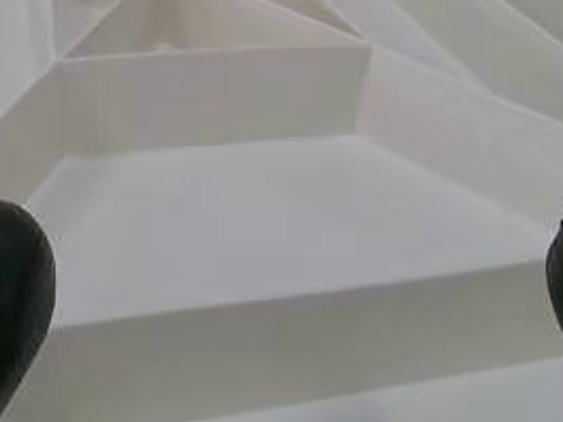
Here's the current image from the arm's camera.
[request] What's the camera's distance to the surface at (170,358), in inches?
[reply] 6.8
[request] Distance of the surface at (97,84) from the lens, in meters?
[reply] 0.255
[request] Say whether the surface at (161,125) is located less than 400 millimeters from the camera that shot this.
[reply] yep
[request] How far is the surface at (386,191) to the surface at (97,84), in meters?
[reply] 0.092
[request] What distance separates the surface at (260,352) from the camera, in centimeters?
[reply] 18.1
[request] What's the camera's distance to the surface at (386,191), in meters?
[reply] 0.265
